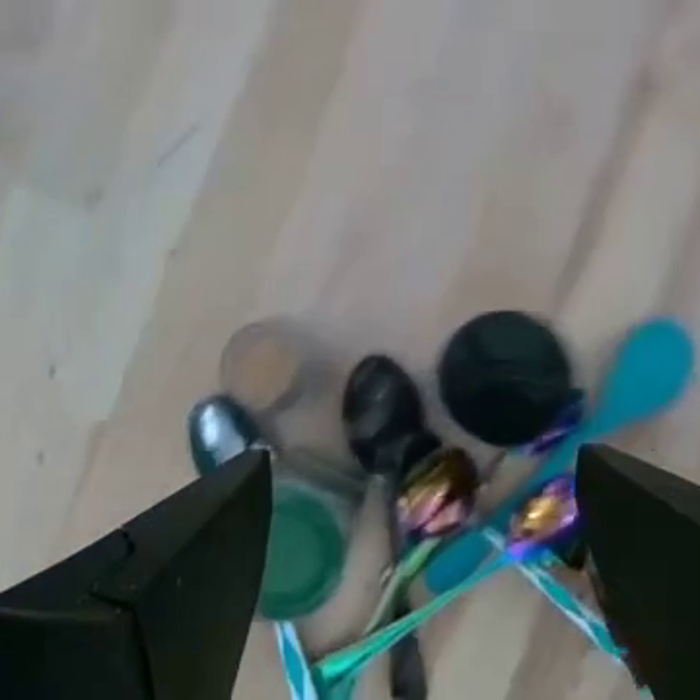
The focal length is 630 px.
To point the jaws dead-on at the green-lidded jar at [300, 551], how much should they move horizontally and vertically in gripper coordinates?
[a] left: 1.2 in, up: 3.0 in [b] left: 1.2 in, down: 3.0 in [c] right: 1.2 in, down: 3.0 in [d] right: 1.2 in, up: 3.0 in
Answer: b
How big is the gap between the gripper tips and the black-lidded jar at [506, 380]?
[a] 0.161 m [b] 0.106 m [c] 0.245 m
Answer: b
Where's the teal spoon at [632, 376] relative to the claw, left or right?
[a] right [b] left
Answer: a
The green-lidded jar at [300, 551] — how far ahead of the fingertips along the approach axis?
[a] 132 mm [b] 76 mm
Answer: b
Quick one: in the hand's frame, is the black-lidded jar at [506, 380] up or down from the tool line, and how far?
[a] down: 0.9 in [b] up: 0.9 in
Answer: a
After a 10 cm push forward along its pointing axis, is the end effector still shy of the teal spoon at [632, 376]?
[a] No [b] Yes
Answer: b
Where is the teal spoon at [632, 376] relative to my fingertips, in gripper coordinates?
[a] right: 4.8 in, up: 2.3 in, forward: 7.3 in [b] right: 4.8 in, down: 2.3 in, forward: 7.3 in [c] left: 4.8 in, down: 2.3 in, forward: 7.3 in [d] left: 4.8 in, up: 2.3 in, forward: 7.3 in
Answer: b
